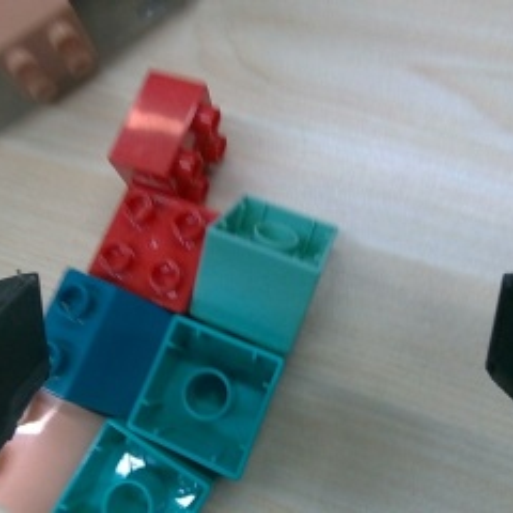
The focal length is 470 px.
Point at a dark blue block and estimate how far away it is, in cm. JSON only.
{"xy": [103, 347], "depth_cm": 12.2}
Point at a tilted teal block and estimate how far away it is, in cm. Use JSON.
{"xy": [259, 274], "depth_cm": 12.2}
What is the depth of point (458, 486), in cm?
12.7
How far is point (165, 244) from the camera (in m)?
0.135
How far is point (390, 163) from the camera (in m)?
0.155
